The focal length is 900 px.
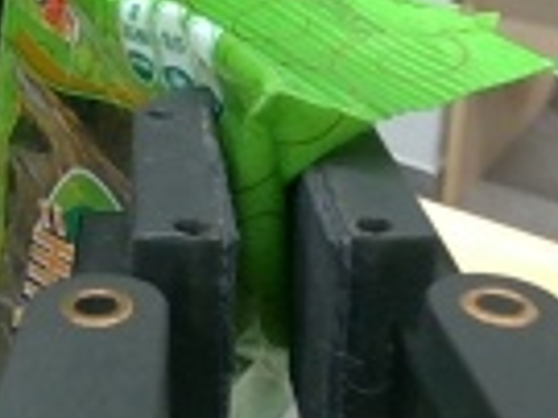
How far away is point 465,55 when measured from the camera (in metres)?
0.11

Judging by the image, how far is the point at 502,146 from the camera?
6.026ft

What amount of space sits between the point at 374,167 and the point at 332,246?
0.043 feet

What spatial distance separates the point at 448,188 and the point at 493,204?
0.295 ft

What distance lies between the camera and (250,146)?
0.10 m

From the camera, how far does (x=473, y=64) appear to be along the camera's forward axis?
0.11 meters

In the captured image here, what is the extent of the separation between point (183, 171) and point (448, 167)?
160.2 centimetres

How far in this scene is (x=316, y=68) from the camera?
0.10 metres

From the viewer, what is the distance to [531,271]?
1.638ft

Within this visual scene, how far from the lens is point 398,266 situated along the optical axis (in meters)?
0.08

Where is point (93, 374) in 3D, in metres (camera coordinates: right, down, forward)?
(-0.013, 0.011, 0.063)

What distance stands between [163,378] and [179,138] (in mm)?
35

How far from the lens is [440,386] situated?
2.84 inches

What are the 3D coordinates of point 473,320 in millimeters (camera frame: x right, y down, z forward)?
(14, 8, 72)

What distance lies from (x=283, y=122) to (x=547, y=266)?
43.4cm

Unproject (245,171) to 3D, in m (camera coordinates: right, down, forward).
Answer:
(-0.004, -0.004, 0.097)

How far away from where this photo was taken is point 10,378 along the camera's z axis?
0.06 m
